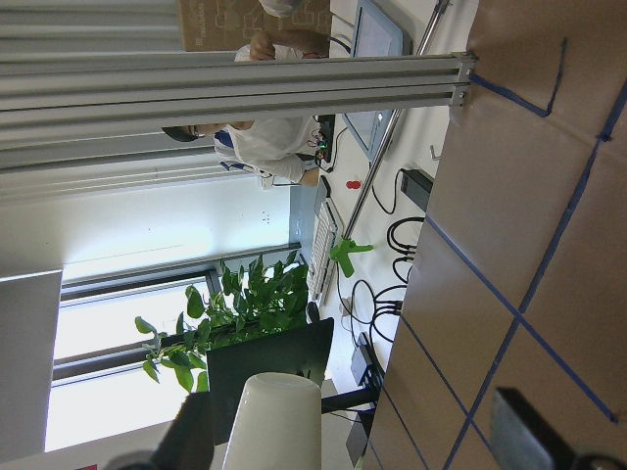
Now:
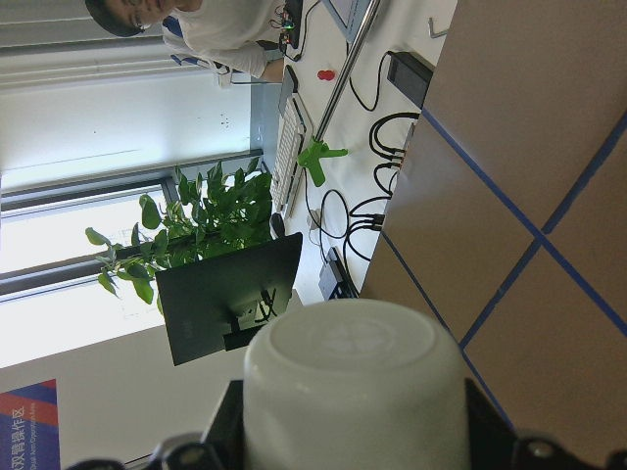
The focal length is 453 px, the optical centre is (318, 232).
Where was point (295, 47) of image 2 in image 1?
[328, 161]
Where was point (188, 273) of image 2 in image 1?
[233, 353]
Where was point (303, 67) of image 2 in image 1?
[334, 177]
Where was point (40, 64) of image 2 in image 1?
[108, 171]
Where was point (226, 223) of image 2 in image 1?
[265, 313]
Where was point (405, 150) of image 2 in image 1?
[417, 246]
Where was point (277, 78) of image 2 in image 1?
[313, 184]
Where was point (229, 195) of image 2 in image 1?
[268, 286]
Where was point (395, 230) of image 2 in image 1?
[411, 314]
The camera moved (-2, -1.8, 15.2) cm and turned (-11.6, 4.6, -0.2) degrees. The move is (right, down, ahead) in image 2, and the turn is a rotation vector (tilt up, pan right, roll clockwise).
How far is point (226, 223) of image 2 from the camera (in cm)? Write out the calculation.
In image 1: (265, 313)
Lens distortion: small
With the camera's turn undone = (265, 313) rotated by (11.6, -4.6, 0.2) degrees = (229, 221)
Disparity in x = 229 - 226 = 3 px, too small to triangulate
Estimated depth ≈ 294.9 cm
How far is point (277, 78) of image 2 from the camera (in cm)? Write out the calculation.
In image 1: (313, 184)
Lens distortion: small
With the camera's turn undone = (313, 184) rotated by (11.6, -4.6, 0.2) degrees = (276, 87)
Disparity in y = 87 - 78 = 9 px, too small to triangulate
Estimated depth ≈ 154.8 cm
